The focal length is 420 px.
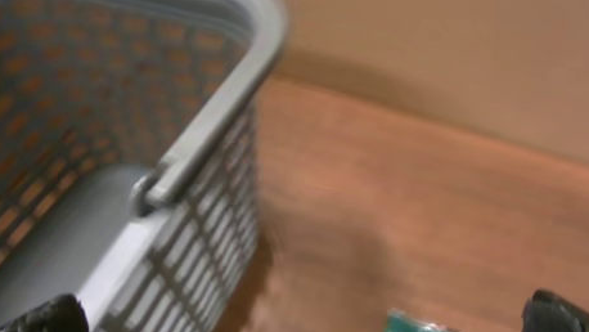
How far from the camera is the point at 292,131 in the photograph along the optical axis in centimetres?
57.4

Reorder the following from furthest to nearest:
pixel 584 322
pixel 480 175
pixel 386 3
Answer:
pixel 480 175 → pixel 386 3 → pixel 584 322

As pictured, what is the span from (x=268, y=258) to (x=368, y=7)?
1.013ft

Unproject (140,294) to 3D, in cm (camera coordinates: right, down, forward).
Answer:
(-7.2, 6.0, 19.6)

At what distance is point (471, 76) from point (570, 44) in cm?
10.6

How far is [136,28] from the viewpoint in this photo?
0.333 metres

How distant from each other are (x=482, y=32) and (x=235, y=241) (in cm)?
33.9

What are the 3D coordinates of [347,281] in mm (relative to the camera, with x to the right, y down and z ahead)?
(57, 122, 440)

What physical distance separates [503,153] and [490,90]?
8.8cm

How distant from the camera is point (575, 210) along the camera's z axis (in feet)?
1.547

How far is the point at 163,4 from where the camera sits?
11.94 inches

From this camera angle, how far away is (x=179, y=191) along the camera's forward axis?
179mm

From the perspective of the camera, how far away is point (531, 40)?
0.426 m

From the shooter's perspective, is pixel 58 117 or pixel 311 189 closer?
pixel 58 117

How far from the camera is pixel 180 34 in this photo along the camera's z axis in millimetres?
318

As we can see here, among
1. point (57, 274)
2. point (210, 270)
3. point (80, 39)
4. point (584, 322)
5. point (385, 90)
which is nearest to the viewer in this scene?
point (584, 322)

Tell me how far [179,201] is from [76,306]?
95 mm

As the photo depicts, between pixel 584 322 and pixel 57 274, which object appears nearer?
pixel 584 322

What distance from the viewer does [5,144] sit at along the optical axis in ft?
1.288

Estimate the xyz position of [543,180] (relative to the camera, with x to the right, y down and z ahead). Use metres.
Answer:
(0.304, 0.018, 0.499)

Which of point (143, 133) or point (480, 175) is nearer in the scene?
point (143, 133)

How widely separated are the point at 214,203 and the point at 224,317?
21.5 cm

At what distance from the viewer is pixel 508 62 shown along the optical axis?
45.7 centimetres
